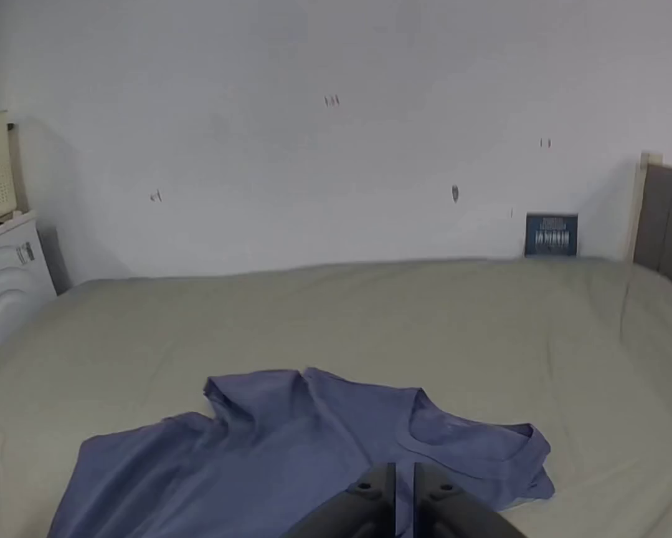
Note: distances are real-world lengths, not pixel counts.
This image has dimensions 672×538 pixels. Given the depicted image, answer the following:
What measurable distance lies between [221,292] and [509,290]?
28.75 inches

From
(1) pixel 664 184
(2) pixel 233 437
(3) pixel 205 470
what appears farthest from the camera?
(1) pixel 664 184

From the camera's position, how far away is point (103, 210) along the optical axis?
1.193 meters

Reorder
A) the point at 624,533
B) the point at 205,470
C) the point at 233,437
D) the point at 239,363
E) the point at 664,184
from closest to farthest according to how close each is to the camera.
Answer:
the point at 624,533 → the point at 205,470 → the point at 233,437 → the point at 239,363 → the point at 664,184

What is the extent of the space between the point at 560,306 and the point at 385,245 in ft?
1.823

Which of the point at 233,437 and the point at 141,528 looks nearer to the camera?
the point at 141,528

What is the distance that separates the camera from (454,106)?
0.888 m

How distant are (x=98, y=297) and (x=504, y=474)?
4.157 feet

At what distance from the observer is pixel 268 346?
2.094 feet

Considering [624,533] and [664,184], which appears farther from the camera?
[664,184]

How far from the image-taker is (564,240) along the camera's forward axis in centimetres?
94.6

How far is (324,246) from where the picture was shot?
3.580 feet

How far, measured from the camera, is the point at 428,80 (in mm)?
877

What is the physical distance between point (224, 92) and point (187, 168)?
10.33 inches

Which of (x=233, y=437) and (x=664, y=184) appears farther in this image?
(x=664, y=184)

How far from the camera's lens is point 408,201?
100.5 cm

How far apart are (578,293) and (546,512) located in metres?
0.563

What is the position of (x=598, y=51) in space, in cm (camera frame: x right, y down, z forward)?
(72.1, -68.7, 72.5)

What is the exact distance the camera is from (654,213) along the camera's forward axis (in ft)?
2.305

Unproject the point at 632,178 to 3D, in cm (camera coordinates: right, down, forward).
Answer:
(90.6, -32.4, 82.5)

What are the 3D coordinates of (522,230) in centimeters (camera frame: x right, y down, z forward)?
(55.7, -13.0, 96.9)

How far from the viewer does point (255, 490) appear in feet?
1.111

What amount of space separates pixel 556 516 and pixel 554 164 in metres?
0.955
